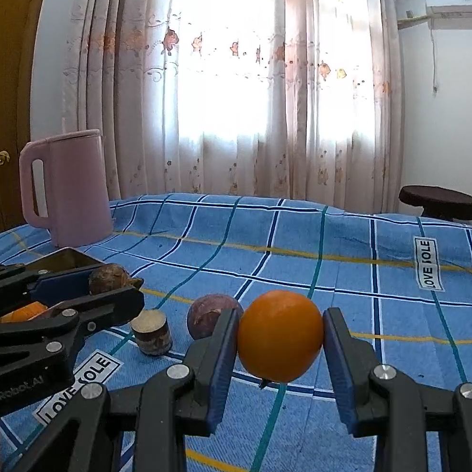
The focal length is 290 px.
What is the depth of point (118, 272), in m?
0.157
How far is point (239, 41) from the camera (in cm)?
118.2
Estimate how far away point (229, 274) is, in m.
0.378
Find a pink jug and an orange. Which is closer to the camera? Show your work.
Pink jug: at (79, 218), depth ~ 45.8 cm
Orange: at (281, 328), depth ~ 10.8 cm
Depths: 10.8 < 45.8
Closer to the camera: orange
